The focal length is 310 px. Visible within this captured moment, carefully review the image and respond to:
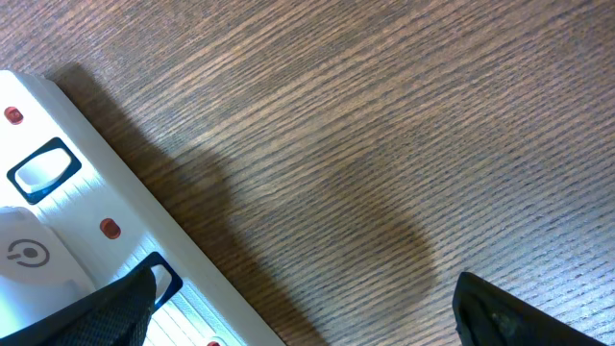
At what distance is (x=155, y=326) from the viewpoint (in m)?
0.101

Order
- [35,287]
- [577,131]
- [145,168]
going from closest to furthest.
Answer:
[35,287] < [577,131] < [145,168]

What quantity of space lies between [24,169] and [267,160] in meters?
0.083

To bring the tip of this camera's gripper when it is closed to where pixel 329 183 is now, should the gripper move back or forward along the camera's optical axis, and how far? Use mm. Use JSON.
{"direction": "forward", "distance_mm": 18}

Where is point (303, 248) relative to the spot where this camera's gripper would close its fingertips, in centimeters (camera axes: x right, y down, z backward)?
(0.0, -0.7, -2.0)

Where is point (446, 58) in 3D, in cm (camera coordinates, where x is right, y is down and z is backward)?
(4.8, -3.9, -10.6)

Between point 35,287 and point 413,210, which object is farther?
point 413,210

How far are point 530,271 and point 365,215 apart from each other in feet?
0.186

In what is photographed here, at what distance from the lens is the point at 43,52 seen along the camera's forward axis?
0.427ft

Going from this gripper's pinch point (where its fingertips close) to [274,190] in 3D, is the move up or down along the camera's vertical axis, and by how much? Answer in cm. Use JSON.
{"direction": "up", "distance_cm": 2.8}

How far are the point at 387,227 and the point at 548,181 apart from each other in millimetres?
54

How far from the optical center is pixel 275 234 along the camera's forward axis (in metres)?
0.117

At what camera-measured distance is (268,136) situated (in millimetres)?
116

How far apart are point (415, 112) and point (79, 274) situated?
0.117 m

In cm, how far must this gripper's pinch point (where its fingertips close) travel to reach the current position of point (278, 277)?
2.4

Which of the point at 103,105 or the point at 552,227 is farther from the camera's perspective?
the point at 103,105

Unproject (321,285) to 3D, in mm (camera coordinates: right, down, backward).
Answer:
(6, 42, -114)

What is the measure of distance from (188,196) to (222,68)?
0.051 meters

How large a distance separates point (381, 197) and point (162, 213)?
8.1cm

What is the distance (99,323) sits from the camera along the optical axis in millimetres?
70

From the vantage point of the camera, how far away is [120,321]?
78mm

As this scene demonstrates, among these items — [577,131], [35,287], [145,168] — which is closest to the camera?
[35,287]

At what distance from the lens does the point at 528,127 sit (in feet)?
0.332

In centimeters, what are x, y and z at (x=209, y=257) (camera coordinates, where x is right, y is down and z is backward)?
(-3.7, 3.3, -12.1)

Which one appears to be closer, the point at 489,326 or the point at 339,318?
the point at 489,326

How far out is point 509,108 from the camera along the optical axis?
0.336ft

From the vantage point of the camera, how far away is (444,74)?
10.6cm
